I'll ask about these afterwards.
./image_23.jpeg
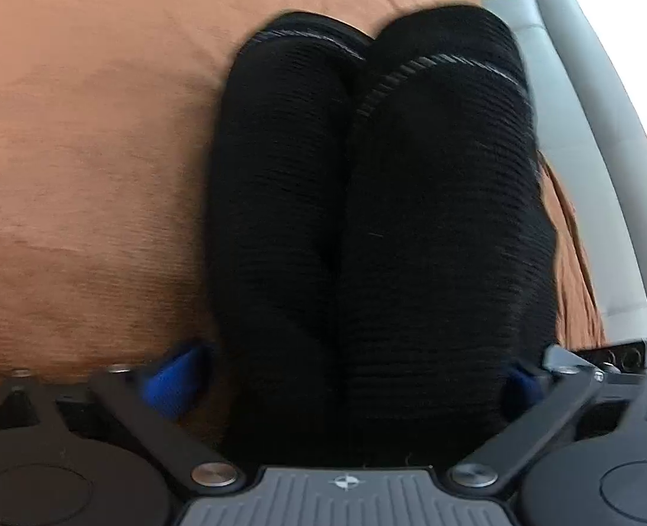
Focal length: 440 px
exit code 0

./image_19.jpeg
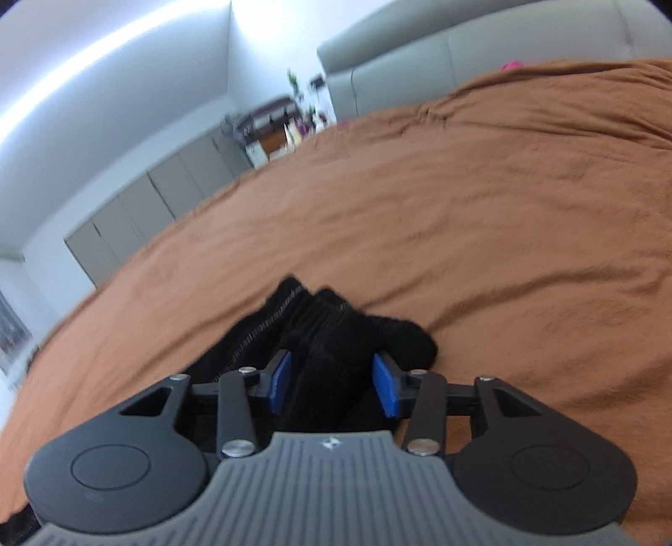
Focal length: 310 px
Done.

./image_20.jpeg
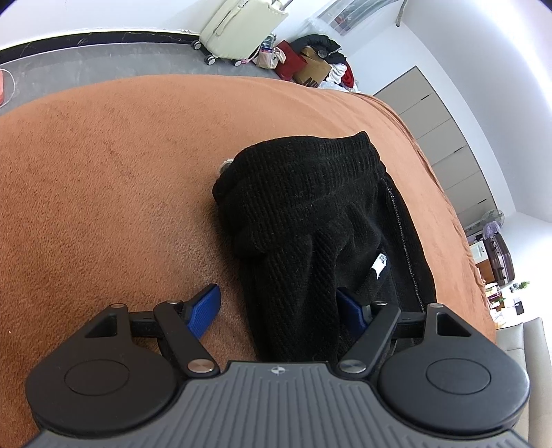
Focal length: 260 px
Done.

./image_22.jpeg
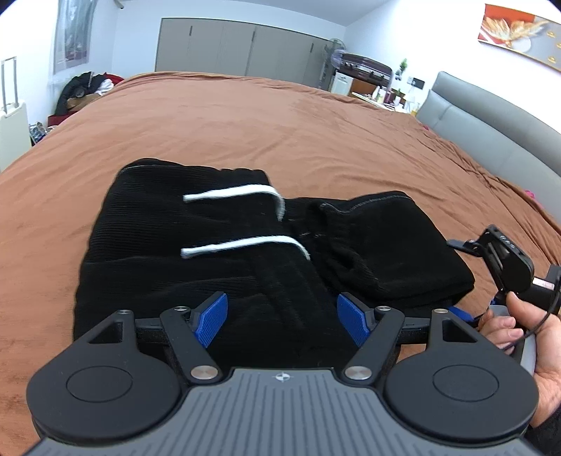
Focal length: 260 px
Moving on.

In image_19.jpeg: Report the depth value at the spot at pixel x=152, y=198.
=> 3.13m
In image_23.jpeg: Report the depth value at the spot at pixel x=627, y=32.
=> 1.56m
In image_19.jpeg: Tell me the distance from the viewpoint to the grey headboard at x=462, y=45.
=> 0.81m
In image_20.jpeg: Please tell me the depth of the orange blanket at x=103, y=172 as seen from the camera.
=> 0.13m
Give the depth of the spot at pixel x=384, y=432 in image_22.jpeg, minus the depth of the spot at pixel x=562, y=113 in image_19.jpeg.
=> -0.28m
